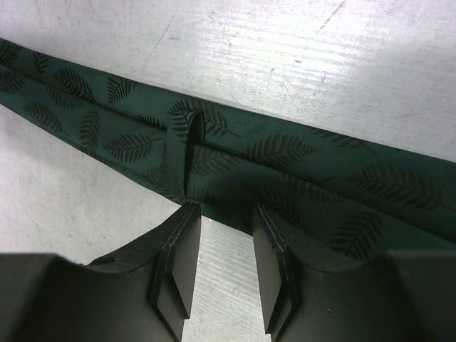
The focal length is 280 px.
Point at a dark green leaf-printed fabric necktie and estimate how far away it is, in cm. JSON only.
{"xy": [368, 199], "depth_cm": 12.4}
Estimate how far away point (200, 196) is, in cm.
15.8
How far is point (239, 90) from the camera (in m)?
0.143
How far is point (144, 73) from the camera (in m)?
0.164
